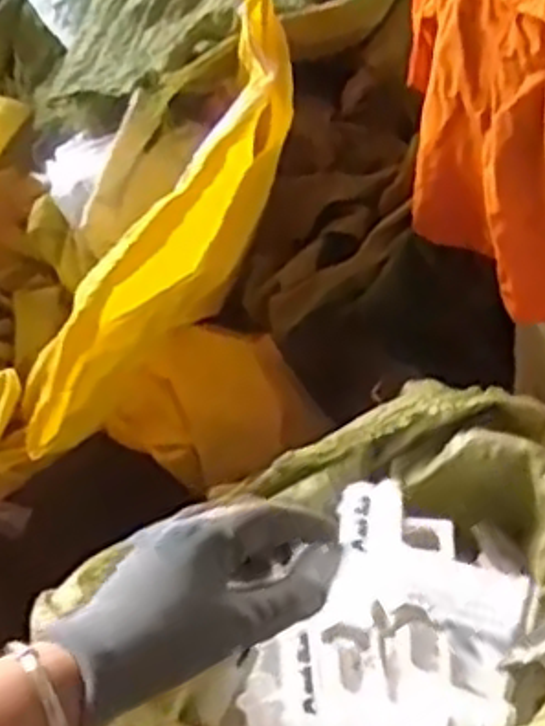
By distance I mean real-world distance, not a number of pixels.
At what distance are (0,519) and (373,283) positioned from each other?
1.441ft

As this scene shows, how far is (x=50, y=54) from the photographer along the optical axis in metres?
1.401

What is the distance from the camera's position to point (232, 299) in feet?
4.078

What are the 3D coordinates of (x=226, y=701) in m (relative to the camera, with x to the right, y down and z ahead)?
(-0.031, 0.242, 0.782)

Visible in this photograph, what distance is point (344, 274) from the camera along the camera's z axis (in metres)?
1.068

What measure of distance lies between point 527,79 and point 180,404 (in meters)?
0.502

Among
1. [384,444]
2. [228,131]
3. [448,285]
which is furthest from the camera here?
[448,285]

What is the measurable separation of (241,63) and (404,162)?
8.19 inches

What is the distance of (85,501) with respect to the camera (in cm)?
104.4

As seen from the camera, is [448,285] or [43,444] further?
[448,285]

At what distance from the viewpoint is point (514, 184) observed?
906mm

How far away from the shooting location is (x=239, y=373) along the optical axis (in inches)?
44.51

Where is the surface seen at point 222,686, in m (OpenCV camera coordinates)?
(-0.034, 0.233, 0.784)

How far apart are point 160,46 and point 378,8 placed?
0.262m

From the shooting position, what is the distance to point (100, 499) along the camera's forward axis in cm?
104.5

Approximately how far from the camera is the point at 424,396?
2.786 ft

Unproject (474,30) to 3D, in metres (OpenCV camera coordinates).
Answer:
(0.174, -0.289, 0.856)

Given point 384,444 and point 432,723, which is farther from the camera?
point 384,444

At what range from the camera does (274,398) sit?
119.3 centimetres

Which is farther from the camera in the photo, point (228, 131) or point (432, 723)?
point (228, 131)

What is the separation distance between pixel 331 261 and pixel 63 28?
1.809 ft

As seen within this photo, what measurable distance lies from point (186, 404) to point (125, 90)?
0.358 metres

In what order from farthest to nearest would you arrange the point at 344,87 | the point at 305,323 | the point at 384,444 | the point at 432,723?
the point at 344,87, the point at 305,323, the point at 384,444, the point at 432,723
